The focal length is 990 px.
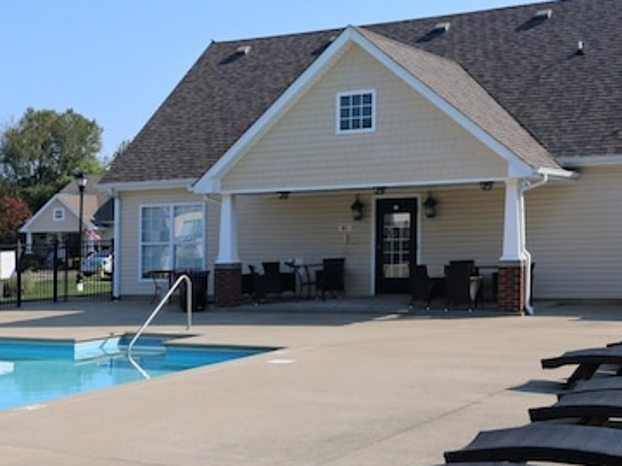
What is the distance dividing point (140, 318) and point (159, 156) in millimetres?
6866

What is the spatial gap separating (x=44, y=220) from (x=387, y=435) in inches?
2467

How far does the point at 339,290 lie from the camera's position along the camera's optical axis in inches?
893

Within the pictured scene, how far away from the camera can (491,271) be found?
2102 centimetres

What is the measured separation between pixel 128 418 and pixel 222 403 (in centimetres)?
105

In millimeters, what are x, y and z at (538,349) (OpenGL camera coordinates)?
(2920, -1506, -12999)

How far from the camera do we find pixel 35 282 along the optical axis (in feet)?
107

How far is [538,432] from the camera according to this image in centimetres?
544

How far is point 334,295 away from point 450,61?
6.38m

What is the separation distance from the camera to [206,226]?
956 inches

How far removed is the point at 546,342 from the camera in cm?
1381

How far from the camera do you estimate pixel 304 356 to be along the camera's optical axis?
41.4ft

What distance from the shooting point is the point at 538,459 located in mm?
5043

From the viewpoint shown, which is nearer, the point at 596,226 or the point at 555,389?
the point at 555,389

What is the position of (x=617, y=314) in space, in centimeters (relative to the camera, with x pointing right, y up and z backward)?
(538, -145, -1783)

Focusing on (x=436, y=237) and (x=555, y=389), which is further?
(x=436, y=237)

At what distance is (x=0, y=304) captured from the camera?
23729 millimetres

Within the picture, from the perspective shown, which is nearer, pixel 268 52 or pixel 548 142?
pixel 548 142

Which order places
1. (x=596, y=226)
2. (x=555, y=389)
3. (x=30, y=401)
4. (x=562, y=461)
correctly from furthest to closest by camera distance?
(x=596, y=226) → (x=30, y=401) → (x=555, y=389) → (x=562, y=461)

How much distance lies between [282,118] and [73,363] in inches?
312

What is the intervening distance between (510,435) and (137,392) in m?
5.08

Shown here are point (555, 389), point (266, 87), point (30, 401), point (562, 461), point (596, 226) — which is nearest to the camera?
point (562, 461)

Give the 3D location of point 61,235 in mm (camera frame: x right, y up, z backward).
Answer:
(-17066, -168, -67123)
